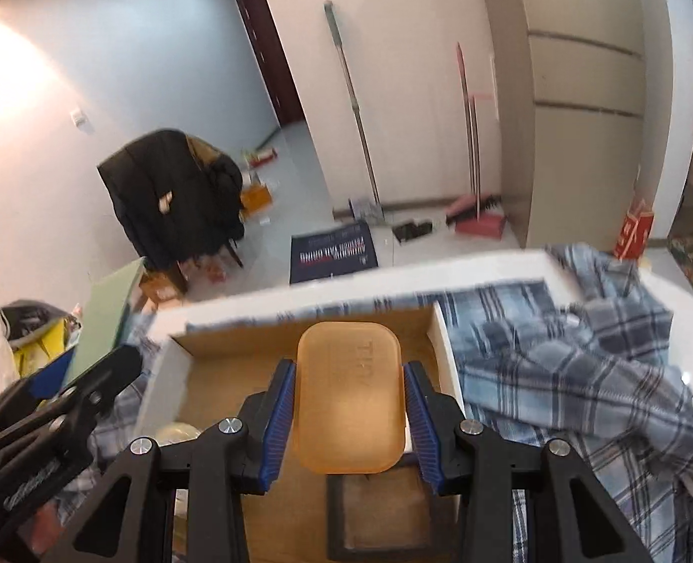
[request] Give the depth of the blue checked cloth near <599, 370> relative to the camera.
Options: 15.0 centimetres | 22.7 centimetres
[reply] 15.0 centimetres
[request] Which is farther away in this picture, the green case near <108, 320> or point <559, 137>?
Options: point <559, 137> | the green case near <108, 320>
[reply] point <559, 137>
[request] Let me know how far beyond the open cardboard box near <183, 380> the doormat near <333, 253> sits along the viewing direction.
Options: 128.1 centimetres | 184.9 centimetres
[reply] 128.1 centimetres
[request] Camera distance of the orange rounded soap dish near <349, 418>?
Options: 5.5 centimetres | 10.5 centimetres
[reply] 10.5 centimetres
[request] Please estimate how far the orange rounded soap dish near <349, 418> lies from the doormat near <333, 253>.
Options: 144.1 centimetres | 98.0 centimetres
[reply] 144.1 centimetres
[request] Is the round tub near <176, 434> farther from the camera than the dark coat near <173, 200>?
Options: Yes | No
[reply] No
[request] What distance separates the dark rectangular tray near <381, 521> from the camera?
Options: 26.8 centimetres | 14.8 centimetres
[reply] 14.8 centimetres
